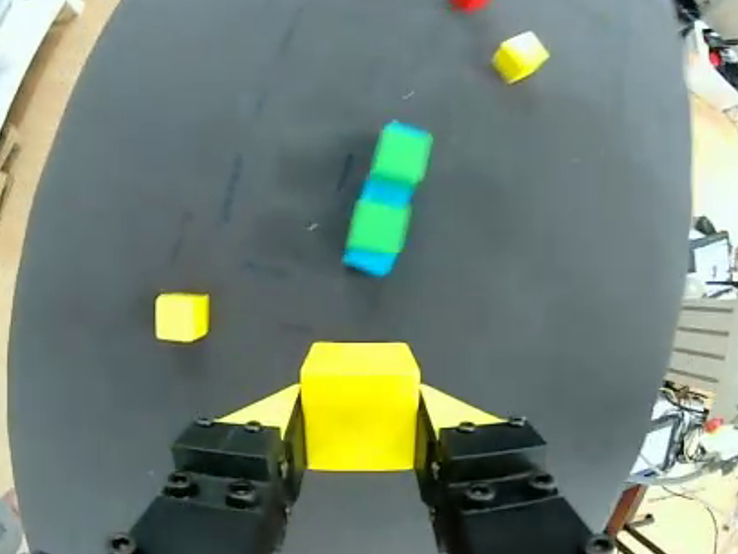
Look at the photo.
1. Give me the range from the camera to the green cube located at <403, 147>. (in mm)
232 mm
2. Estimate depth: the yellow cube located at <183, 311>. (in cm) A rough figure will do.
25 cm
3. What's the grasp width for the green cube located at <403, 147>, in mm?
33 mm
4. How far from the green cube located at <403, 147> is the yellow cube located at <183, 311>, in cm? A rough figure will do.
19 cm
